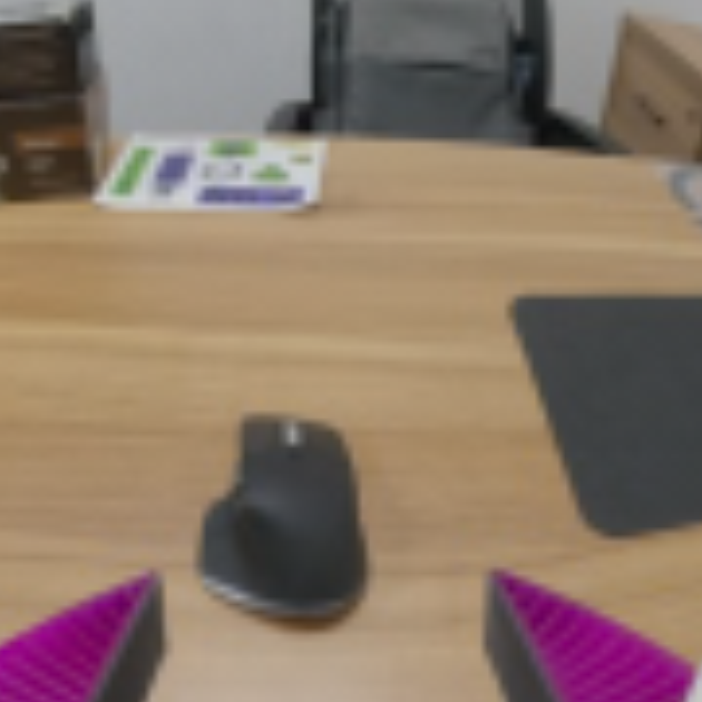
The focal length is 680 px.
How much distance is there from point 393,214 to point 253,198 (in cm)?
12.2

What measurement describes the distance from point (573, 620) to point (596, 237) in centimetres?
49.7

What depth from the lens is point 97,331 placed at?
446mm

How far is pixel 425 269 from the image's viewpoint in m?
0.521

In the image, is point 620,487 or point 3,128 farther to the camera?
point 3,128

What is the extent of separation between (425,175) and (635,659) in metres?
0.567

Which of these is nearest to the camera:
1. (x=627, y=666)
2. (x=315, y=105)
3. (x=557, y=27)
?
(x=627, y=666)

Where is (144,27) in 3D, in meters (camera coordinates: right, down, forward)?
(-0.528, -0.833, 1.564)

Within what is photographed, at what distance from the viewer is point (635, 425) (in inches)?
16.07

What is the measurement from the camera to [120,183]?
0.590 metres

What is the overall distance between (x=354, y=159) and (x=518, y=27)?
64.0 centimetres

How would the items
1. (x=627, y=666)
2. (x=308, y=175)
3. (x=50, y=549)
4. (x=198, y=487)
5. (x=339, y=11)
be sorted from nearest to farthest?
(x=627, y=666) → (x=50, y=549) → (x=198, y=487) → (x=308, y=175) → (x=339, y=11)

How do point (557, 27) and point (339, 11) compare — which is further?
point (557, 27)

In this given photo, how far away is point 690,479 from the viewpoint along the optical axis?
0.376 metres

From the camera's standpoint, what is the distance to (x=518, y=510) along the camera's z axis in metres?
0.362

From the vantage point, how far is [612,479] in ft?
1.235

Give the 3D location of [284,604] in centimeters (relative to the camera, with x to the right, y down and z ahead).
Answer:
(-2.9, 11.4, 29.2)

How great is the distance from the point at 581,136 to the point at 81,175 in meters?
0.852

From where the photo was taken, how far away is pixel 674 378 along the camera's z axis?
44.2 cm

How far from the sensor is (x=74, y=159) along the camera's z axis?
1.785ft

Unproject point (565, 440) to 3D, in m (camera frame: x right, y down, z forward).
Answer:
(0.130, 0.055, 0.398)

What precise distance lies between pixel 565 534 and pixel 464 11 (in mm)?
877

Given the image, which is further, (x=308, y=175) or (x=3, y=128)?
(x=308, y=175)
